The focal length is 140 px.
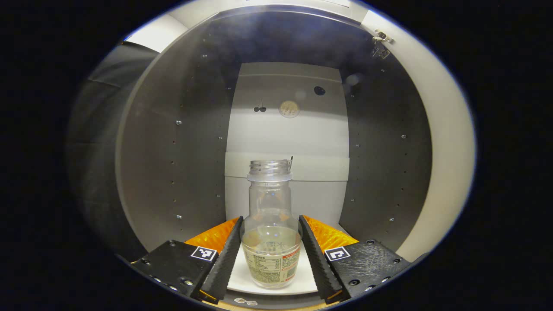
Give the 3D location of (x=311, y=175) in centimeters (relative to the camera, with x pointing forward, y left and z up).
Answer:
(45.0, -12.0, -6.9)

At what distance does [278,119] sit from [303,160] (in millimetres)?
181

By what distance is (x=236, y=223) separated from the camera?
0.124 metres

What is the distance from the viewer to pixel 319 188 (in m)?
0.444

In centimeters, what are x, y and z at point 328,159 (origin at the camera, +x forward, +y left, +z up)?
(45.3, -18.3, -1.0)

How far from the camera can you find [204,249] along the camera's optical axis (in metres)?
0.064

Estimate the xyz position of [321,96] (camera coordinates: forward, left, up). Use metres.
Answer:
(0.461, -0.175, 0.260)

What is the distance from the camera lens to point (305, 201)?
17.44 inches

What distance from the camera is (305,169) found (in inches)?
17.84

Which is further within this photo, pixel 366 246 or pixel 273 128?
pixel 273 128

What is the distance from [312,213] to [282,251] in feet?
1.286

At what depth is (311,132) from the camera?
45.9cm

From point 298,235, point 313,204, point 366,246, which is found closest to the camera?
point 366,246

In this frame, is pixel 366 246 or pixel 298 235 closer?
pixel 366 246

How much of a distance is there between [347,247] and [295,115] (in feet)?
1.512

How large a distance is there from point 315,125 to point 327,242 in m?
0.434

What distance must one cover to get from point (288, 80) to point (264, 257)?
58.6 cm

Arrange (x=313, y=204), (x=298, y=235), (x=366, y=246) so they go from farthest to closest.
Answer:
(x=313, y=204) → (x=298, y=235) → (x=366, y=246)

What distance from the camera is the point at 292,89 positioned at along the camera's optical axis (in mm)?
466

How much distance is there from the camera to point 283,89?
0.466 meters

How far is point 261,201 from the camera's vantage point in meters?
0.110

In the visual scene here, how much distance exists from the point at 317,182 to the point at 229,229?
0.384 meters
